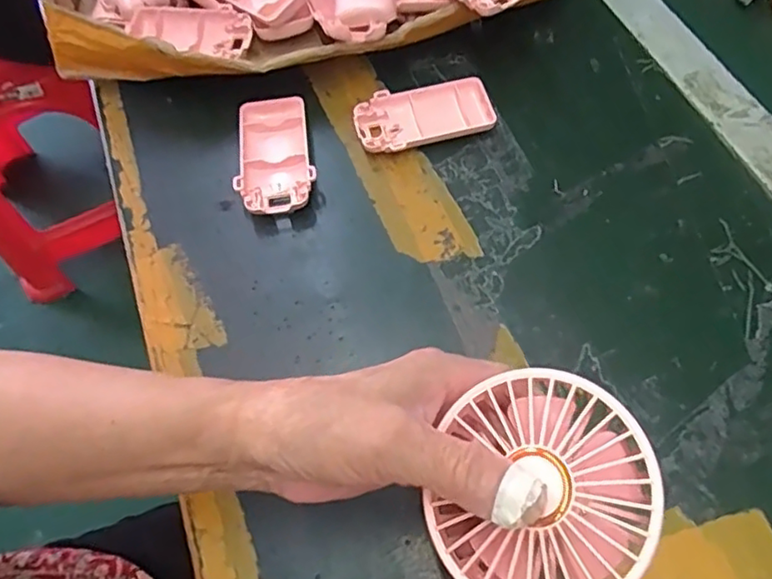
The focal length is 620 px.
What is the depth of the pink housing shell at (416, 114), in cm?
43.7
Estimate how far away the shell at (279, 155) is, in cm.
42.4
